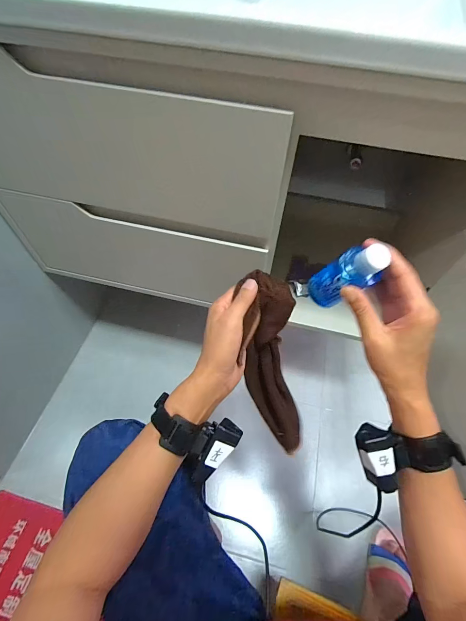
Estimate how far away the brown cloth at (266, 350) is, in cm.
39.6
